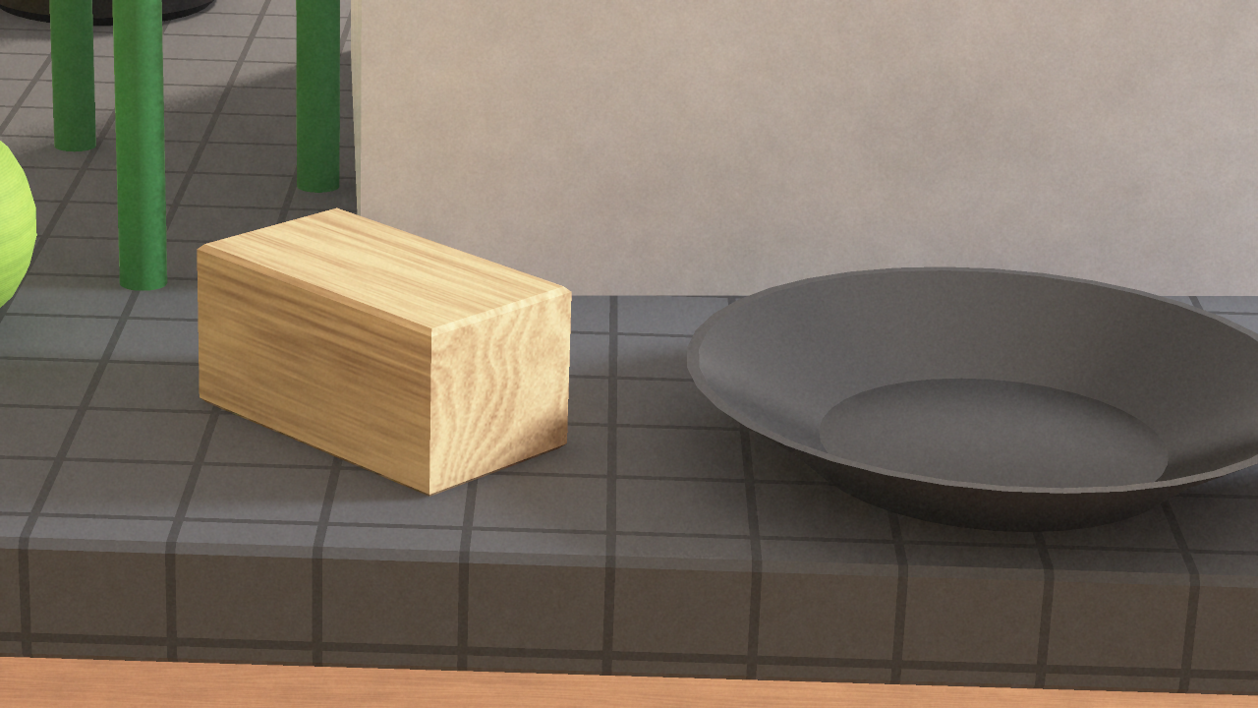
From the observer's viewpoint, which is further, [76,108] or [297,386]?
[76,108]

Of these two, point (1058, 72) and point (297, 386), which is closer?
point (297, 386)

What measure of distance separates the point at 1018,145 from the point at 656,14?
0.357 feet

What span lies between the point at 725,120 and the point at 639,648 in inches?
7.69

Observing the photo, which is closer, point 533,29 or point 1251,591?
point 1251,591

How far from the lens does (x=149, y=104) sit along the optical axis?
819mm

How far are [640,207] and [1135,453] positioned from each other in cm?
16.8

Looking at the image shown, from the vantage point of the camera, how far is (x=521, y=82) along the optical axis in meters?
0.822

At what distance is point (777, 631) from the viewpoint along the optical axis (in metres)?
0.687

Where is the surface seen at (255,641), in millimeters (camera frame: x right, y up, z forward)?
(-85, -65, 688)

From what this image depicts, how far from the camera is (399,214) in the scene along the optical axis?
0.832m

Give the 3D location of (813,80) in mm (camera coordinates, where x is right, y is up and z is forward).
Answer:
(50, 75, 830)

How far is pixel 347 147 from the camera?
0.970m

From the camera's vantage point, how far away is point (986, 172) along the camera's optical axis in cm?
84.4

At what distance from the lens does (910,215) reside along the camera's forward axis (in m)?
0.847

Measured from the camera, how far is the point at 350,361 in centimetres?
71.6

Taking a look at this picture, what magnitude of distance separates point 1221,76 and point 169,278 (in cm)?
29.8
